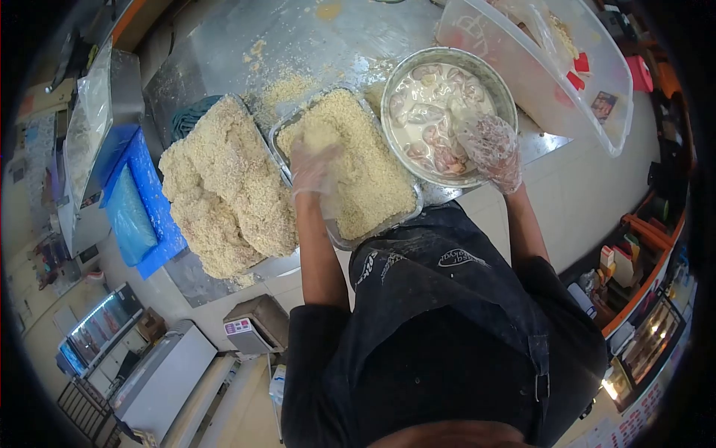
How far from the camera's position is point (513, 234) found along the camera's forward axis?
1.072 feet

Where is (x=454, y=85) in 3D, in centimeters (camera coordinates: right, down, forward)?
(18.3, -24.6, 33.4)

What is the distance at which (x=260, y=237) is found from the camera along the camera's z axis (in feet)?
1.452

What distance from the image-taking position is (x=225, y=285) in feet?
2.056

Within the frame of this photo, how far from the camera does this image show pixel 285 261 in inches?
23.65

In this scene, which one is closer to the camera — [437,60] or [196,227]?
[437,60]

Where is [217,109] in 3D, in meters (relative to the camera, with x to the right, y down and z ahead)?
(-0.279, -0.231, 0.371)

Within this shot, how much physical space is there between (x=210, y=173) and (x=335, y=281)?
0.305m

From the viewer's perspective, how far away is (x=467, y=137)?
0.314 metres

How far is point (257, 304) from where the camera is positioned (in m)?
1.528

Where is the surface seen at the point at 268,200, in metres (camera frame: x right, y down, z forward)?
(-0.161, -0.041, 0.422)

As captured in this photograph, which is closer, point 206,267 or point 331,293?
point 331,293

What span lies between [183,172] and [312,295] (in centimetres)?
36.6

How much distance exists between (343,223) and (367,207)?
69mm

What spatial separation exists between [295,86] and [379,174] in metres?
0.271

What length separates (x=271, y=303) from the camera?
1622 mm

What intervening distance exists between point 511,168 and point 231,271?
0.567 m

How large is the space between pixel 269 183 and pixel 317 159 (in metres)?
0.117

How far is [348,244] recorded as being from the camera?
19.33 inches

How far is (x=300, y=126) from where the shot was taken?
442 millimetres
